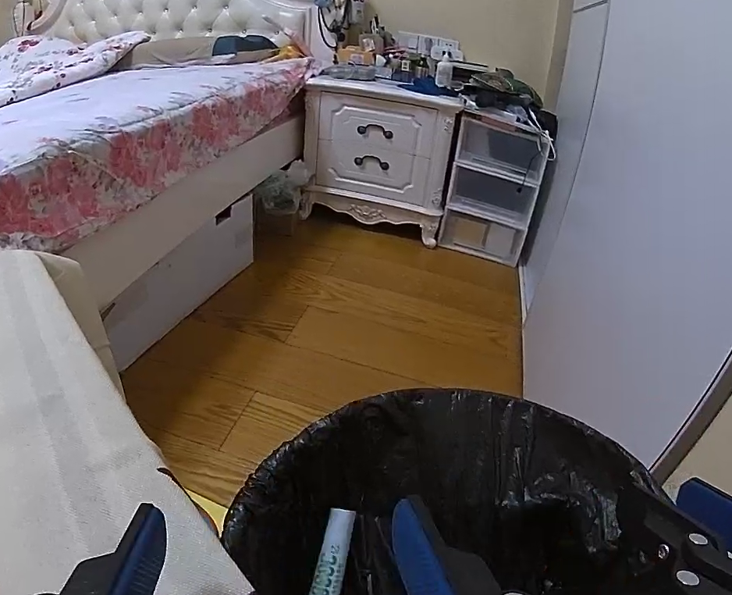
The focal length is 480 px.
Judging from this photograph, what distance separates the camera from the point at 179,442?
90.2 cm

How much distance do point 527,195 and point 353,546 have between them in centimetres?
159.8

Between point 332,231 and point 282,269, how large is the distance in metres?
0.35

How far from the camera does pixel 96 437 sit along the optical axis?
0.15m

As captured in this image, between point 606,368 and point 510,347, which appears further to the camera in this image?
point 510,347

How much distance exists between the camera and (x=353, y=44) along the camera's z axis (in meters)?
1.80

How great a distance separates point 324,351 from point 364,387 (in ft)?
0.51

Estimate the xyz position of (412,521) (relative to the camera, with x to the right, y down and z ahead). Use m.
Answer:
(0.012, 0.052, 0.104)

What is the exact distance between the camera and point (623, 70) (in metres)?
0.82

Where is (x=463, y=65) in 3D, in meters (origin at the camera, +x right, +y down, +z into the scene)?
(0.402, -0.903, 1.676)

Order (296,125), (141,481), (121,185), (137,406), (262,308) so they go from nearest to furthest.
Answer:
(141,481)
(121,185)
(137,406)
(262,308)
(296,125)

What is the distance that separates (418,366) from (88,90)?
118.6 cm

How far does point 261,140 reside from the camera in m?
1.38

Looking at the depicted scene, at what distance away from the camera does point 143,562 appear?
0.08m

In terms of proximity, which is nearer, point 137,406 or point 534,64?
point 137,406

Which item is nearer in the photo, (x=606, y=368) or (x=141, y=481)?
(x=141, y=481)

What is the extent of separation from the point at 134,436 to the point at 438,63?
182.1 centimetres

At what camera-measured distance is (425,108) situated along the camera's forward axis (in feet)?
5.06

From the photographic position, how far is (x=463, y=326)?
1.41 metres

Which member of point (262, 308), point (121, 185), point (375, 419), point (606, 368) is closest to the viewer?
point (375, 419)

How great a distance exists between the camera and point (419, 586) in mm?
90

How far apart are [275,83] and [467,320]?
932 mm

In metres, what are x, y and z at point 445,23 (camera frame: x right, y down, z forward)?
(0.373, -1.149, 1.751)
